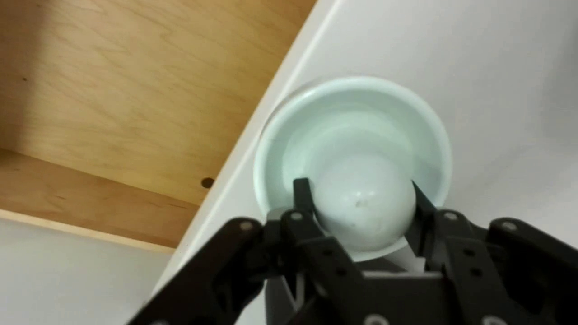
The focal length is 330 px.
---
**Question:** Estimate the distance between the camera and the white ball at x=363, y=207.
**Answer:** 13.0cm

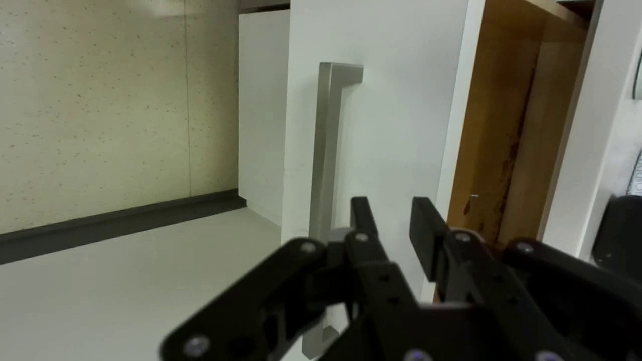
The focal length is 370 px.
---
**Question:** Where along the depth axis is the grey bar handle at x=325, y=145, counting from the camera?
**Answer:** 25.7cm

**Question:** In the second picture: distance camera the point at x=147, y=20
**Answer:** 82.9cm

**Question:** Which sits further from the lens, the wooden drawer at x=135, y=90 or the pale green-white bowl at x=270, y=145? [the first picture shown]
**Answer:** the wooden drawer

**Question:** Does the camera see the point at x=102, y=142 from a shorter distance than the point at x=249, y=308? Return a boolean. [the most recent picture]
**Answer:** false

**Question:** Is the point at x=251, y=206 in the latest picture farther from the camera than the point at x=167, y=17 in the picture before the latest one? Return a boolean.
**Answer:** true

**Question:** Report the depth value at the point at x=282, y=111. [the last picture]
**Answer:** 84.0cm

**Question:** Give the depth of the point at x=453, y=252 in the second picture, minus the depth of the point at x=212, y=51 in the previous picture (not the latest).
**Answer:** -25.3cm

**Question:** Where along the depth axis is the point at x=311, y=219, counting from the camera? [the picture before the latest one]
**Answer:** 12.4cm

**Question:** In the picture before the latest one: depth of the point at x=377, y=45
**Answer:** 23.7cm

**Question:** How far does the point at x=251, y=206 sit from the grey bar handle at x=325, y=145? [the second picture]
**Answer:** 77.7cm

